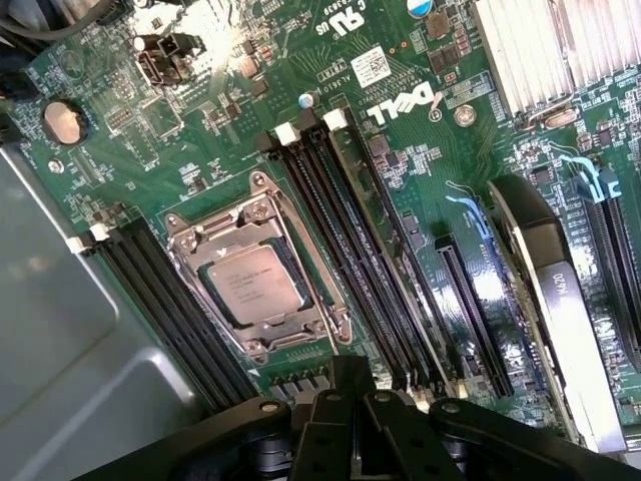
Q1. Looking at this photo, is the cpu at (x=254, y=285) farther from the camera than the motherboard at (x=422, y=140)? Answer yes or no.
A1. Yes.

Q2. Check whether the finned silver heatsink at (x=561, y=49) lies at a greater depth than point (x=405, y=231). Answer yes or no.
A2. No.

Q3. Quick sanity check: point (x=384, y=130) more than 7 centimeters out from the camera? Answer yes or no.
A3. Yes.

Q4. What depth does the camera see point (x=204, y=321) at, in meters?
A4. 0.230 meters.

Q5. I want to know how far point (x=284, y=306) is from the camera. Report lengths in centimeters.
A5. 20.6 centimeters.

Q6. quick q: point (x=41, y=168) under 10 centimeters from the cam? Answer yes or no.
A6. No.

